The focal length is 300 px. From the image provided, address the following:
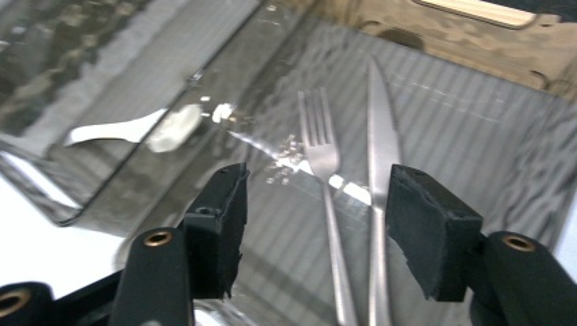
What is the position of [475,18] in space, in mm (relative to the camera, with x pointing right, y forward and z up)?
(136, 211, 105)

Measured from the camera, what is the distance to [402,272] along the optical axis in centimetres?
18.1

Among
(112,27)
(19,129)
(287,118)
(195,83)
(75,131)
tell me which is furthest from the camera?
(112,27)

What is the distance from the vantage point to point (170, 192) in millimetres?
161

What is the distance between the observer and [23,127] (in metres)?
0.277

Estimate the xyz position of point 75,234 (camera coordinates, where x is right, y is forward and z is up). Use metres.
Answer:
(-0.112, 0.154, -0.037)

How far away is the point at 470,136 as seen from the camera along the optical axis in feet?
0.680

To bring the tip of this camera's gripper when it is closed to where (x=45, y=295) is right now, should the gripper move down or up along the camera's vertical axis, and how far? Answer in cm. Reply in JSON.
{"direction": "down", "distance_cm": 1.7}

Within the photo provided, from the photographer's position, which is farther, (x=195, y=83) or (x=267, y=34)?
(x=267, y=34)

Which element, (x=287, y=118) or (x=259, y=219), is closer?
(x=259, y=219)

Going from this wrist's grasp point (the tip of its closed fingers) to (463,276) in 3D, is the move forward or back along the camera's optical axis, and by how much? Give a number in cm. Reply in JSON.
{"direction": "back", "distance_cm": 4.0}

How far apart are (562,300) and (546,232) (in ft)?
0.293

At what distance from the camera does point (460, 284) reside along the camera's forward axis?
0.242 ft

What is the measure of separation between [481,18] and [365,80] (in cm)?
8.9

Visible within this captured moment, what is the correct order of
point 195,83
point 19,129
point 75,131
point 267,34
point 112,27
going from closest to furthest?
1. point 195,83
2. point 267,34
3. point 75,131
4. point 19,129
5. point 112,27

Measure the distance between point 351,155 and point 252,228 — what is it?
88 millimetres

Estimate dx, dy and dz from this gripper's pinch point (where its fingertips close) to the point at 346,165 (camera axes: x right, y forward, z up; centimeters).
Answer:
(3.3, 10.0, 0.7)

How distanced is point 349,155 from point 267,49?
95mm

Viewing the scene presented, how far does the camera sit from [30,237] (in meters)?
0.233

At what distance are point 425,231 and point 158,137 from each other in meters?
0.143

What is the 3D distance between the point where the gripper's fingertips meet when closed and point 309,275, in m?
0.100

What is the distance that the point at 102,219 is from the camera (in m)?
0.161

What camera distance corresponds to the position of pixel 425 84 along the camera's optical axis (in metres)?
0.229

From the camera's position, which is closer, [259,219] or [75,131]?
[259,219]

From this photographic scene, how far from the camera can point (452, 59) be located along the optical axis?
0.238 meters

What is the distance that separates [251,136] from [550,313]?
199 millimetres

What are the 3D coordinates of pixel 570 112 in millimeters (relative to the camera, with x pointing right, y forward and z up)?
(153, 158, 28)
